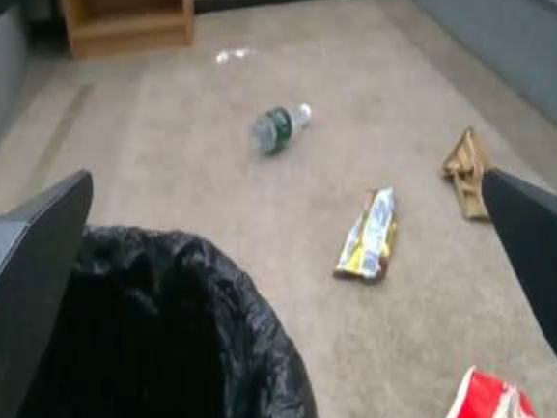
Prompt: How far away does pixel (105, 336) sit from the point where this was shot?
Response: 12.7 inches

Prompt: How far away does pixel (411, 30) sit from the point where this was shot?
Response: 58.9 inches

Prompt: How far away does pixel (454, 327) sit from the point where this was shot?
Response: 24.8 inches

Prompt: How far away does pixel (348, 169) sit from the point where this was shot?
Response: 36.4 inches

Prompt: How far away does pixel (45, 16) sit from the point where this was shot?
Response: 65.0 inches

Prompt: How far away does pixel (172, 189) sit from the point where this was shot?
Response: 35.6 inches

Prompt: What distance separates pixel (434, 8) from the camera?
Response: 60.4 inches

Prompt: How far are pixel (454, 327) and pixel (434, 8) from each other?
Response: 44.1 inches

